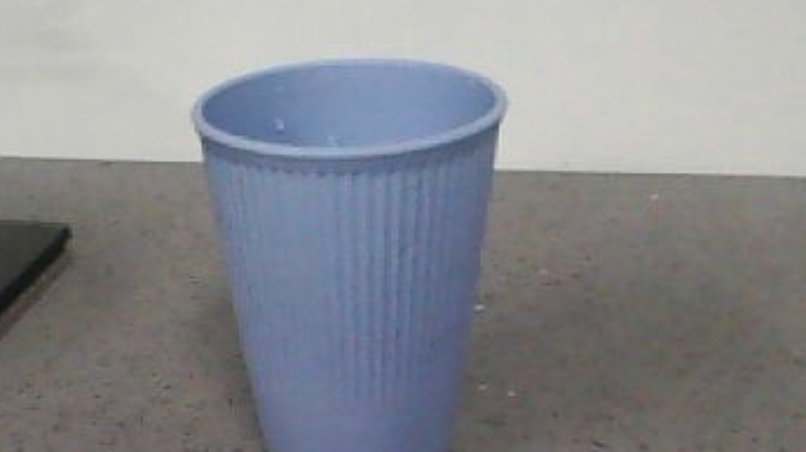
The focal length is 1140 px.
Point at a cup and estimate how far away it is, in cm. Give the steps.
Location: (352, 277)
Opposite edges: (228, 276), (479, 276)
Size in the image = 479 − 228 = 251 px
Actual size ≈ 6.4 cm
Distance = focal length × actual size / size in the image = 1140 × 6.4 / 251 = 29.1 cm
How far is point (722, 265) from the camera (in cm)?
43.7
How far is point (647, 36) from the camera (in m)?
0.50
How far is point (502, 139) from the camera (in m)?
0.54
